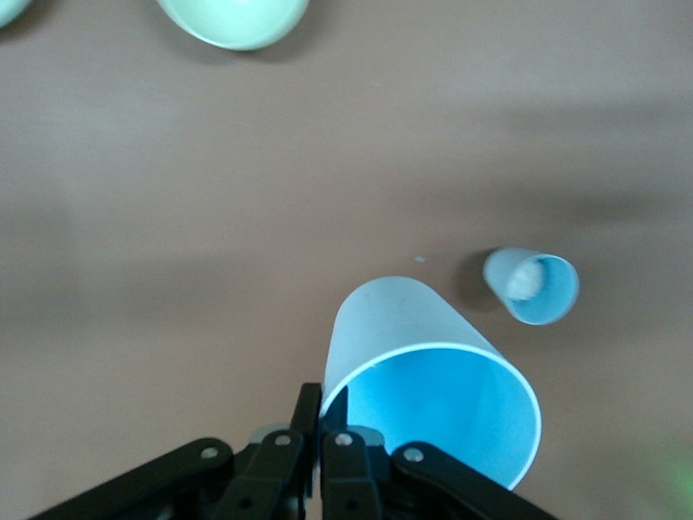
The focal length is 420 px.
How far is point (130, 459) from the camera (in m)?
0.532
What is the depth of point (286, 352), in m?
0.511
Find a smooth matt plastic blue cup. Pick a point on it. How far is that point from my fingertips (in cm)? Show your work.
Where the fingertips would meet: pixel (323, 423), depth ≈ 16.4 cm
Smooth matt plastic blue cup: pixel (535, 284), depth ≈ 49.1 cm
Forward = object depth - fingertip depth = 49.1 - 16.4 = 32.7 cm
Right of the fingertips ≈ 22.8 cm
Down from the fingertips ≈ -3.9 cm
Distance = √(forward² + right² + down²) = √(32.7² + 22.8² + (-3.9)²) = 40.1 cm
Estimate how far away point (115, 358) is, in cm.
49.4
